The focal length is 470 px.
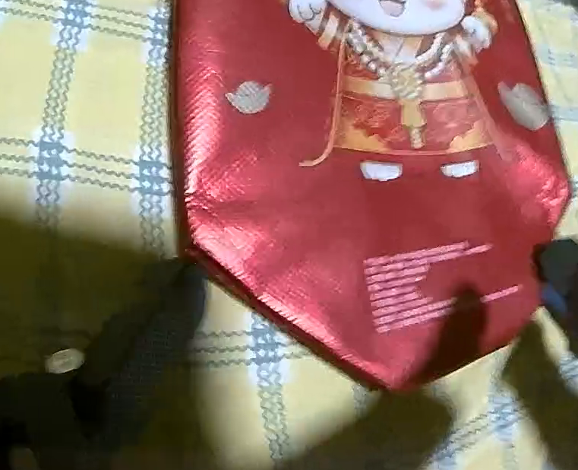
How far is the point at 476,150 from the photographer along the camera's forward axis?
15.3 cm

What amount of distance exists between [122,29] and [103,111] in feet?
0.09

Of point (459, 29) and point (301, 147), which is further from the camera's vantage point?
point (459, 29)

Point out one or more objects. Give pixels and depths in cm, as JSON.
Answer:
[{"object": "yellow checked cloth", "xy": [11, 69], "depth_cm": 10.9}]

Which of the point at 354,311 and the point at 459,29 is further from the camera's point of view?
the point at 459,29

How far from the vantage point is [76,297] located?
109mm

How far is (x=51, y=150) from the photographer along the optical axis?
11.2 cm

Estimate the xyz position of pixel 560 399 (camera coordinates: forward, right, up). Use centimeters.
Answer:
(17.1, 11.2, -7.8)

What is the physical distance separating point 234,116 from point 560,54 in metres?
0.24

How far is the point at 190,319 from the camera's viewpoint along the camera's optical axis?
0.359 feet

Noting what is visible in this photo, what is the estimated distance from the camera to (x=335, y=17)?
0.14 meters

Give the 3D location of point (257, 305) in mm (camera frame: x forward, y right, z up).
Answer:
(124, -9, -19)

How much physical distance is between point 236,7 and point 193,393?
0.11 meters

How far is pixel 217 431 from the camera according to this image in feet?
0.38

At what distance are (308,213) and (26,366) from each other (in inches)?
3.37

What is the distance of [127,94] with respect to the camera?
0.12m

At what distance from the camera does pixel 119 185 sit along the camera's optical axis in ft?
0.39

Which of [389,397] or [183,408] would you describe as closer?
[183,408]
